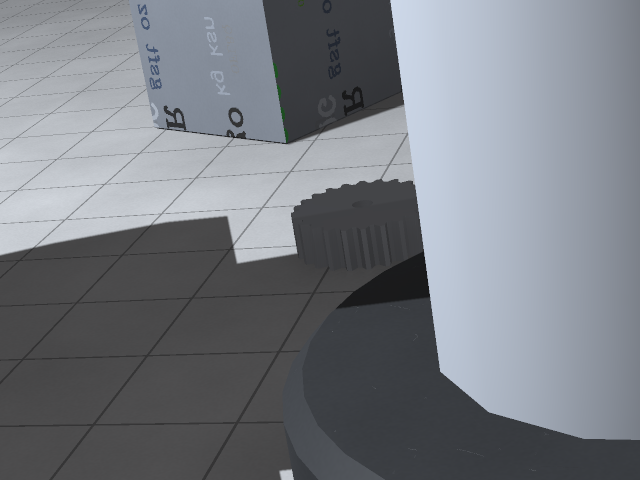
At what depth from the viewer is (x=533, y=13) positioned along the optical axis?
17.2cm

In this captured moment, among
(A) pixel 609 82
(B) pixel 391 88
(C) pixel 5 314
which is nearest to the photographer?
(A) pixel 609 82

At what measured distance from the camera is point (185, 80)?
50.0cm

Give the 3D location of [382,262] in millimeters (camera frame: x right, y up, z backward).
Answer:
(16, -6, -357)

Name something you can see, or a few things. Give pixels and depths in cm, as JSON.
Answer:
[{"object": "gear", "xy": [359, 225], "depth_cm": 35.6}]

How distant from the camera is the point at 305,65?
477 millimetres

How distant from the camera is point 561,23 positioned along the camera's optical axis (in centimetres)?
17.1

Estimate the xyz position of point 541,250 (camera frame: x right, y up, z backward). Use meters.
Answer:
(0.030, -0.001, -0.185)

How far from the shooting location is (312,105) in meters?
0.48

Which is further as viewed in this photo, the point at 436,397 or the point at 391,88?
the point at 391,88

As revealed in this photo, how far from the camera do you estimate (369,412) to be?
20.9cm

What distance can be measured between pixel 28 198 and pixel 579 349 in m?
0.31

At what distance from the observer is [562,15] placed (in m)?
0.17

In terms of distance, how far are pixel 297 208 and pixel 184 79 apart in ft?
0.46

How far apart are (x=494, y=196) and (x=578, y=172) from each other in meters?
0.01

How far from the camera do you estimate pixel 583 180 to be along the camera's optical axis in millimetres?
178

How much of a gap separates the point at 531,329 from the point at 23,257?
247 mm

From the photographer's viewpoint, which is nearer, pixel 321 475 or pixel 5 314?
pixel 321 475
